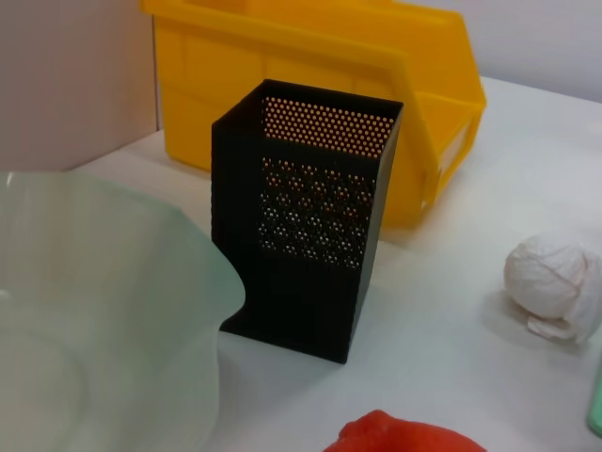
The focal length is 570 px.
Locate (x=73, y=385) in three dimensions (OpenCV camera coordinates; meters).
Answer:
(-0.096, 0.068, 0.251)

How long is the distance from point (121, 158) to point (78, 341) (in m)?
0.21

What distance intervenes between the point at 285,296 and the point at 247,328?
0.03 m

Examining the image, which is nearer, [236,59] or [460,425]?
[460,425]

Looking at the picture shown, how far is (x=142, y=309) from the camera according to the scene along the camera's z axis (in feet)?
0.88

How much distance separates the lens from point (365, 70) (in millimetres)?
330

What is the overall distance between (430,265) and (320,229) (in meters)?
0.14

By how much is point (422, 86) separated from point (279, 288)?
0.25 metres

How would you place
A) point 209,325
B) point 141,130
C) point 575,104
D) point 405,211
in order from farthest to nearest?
point 575,104 > point 141,130 > point 405,211 > point 209,325

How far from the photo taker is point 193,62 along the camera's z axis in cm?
38.9

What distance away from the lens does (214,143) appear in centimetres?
23.8

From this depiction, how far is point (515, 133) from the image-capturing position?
0.57m

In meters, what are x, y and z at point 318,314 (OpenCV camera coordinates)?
(0.011, 0.040, 0.267)

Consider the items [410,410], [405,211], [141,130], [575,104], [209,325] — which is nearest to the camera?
[209,325]

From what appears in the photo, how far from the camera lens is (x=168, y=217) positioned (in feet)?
0.90

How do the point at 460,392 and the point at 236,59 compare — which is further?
the point at 236,59

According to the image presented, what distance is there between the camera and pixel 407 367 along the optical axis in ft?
0.93

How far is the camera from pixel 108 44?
417 mm

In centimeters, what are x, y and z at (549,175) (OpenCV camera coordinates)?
(21.7, -4.5, 49.1)

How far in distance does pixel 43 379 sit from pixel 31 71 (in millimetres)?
211

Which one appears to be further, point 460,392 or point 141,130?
point 141,130

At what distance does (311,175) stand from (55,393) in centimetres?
14.3

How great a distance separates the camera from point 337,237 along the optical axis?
9.61 inches
